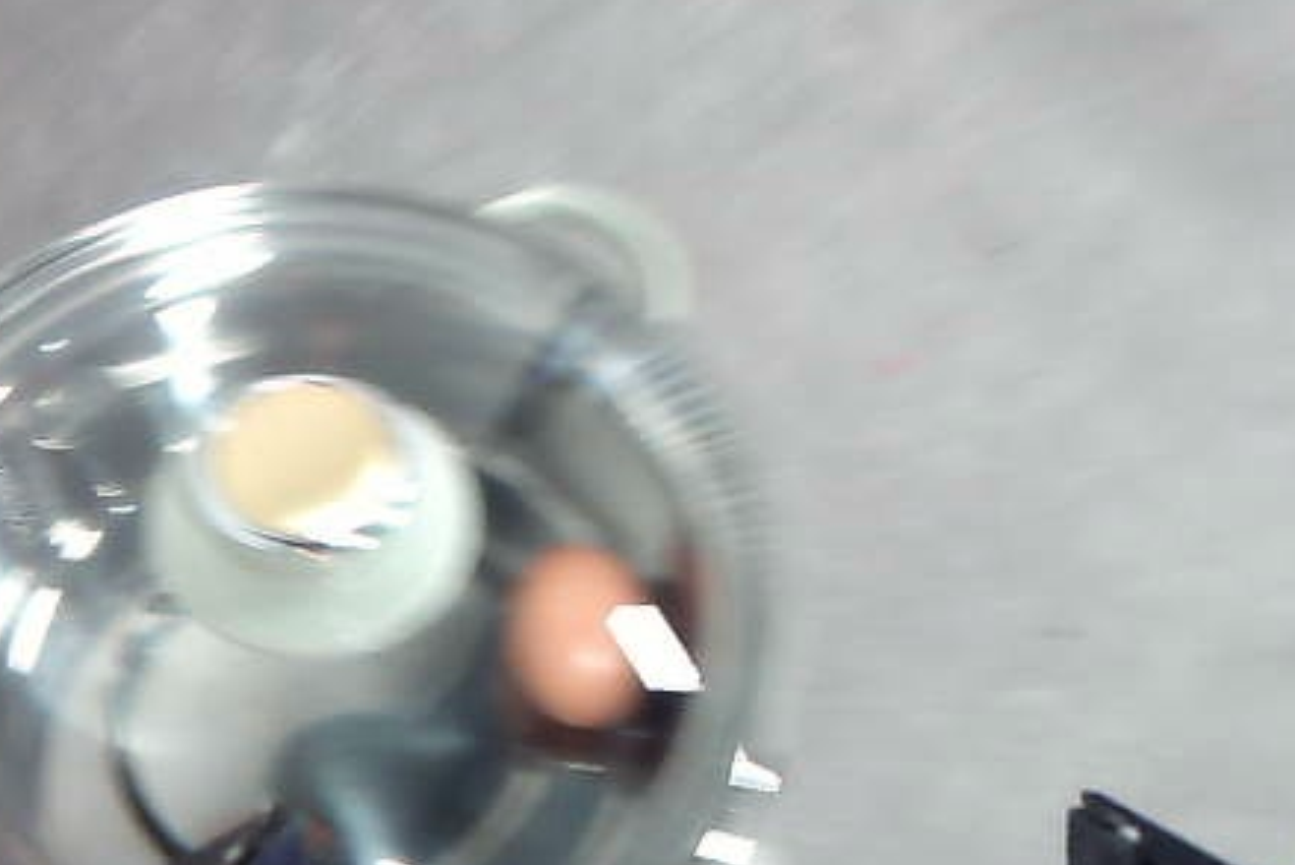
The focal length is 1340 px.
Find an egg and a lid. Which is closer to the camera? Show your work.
Egg: pixel (567, 668), depth ~ 40.7 cm
Lid: pixel (325, 506), depth ~ 28.8 cm
Compare the depths: 28.8 < 40.7
Answer: lid
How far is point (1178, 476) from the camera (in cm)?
56.6
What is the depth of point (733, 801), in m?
0.348
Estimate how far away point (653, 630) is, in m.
0.418
